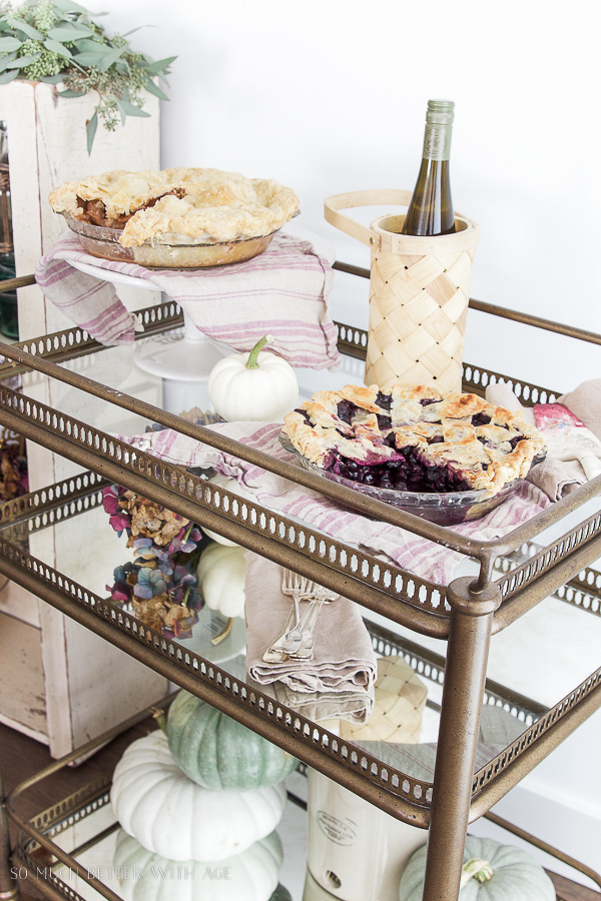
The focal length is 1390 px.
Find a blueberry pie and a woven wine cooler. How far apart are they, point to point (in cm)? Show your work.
Blueberry pie: at (415, 437), depth ≈ 123.3 cm
Woven wine cooler: at (413, 292), depth ≈ 137.9 cm
Difference in the image plane ≈ 14.6 cm
Depth difference = 137.9 − 123.3 = 14.6 cm
Distance = √(difference in the image plane² + depth difference²) = √(14.6² + 14.6²) = 20.6 cm
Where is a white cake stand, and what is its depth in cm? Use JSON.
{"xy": [189, 343], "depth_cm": 155.3}
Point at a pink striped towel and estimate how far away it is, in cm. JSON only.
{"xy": [327, 510], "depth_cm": 119.9}
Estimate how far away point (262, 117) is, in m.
1.790
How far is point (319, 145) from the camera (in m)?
1.746
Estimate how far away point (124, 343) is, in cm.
158.1
